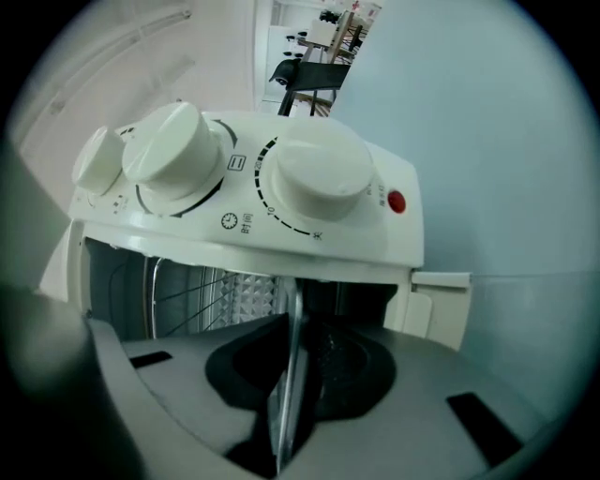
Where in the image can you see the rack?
[179,298]

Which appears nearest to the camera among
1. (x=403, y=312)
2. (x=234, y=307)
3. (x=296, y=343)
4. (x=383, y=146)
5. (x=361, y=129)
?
(x=403, y=312)

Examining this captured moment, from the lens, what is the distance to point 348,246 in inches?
2.39

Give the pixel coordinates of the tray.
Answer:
[292, 362]

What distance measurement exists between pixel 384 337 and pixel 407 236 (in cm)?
5.5

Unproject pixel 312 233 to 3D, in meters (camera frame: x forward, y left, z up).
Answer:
(0.057, -0.004, 0.004)

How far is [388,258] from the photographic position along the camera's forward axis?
66mm

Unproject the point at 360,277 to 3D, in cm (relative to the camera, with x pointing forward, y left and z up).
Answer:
(6.7, -2.9, -1.6)

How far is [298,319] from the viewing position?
0.304 ft

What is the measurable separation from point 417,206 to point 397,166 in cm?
2.8

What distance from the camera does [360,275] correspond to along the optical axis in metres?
0.066

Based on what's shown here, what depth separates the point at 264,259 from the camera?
0.187ft

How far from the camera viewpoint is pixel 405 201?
0.070 m

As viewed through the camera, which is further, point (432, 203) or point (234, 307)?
point (234, 307)

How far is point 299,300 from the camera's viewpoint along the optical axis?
3.72 inches

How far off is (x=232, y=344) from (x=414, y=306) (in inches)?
3.83

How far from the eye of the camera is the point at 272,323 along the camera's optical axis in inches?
3.28

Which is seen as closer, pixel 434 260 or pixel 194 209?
pixel 194 209
